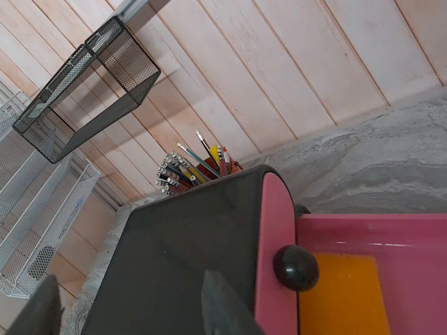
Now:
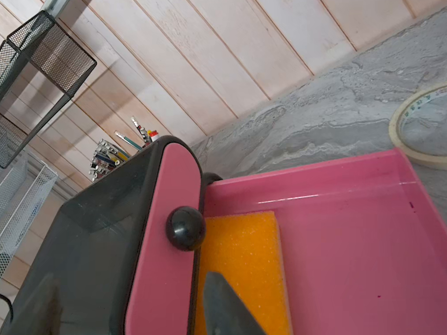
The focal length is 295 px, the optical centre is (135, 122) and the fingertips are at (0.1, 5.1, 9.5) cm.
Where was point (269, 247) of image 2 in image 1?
[373, 295]
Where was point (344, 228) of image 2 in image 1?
out of view
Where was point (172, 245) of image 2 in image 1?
[281, 283]
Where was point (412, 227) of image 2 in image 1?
out of view
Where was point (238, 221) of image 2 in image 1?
[333, 261]
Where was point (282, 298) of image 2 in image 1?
out of view
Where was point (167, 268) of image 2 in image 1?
[280, 307]
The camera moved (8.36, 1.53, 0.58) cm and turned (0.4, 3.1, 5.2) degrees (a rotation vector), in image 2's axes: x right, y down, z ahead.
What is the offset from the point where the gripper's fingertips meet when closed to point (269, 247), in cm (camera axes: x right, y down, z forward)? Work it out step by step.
Same point in image 1: (373, 295)
Lens distortion: small
Without the rotation = (373, 295) rotated by (-0.4, -3.1, -5.2) degrees = (363, 270)
Parallax in x = 363 - 269 = 94 px
Pixels from centre = 363 - 135 = 228 px
Depth = (focal length * move right - pixels from centre * move ahead) / parallax = (295 * 8.36 - 228 * 0.58) / 94 = (2466.2 - 132.24) / 94 = 2333.96 / 94 = 24.8 cm
Right of the camera: about 11.4 cm
Down from the camera: about 9.8 cm
Offset = (right, down, depth) - fingertips = (11.4, 9.8, 24.8) - (0.1, 5.1, 9.5) = (11.3, 4.7, 15.3) cm
Is that point where the fingertips would close? no
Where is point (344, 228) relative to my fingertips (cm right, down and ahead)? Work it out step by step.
Same point in image 1: out of view, so can't triangulate
Estimated depth: about 24.5 cm
Right of the camera: about 17.4 cm
Down from the camera: about 8.2 cm
Offset = (right, down, depth) - fingertips = (17.4, 8.2, 24.5) - (0.1, 5.1, 9.5) = (17.3, 3.1, 15.0) cm
Is that point where the fingertips would close? no
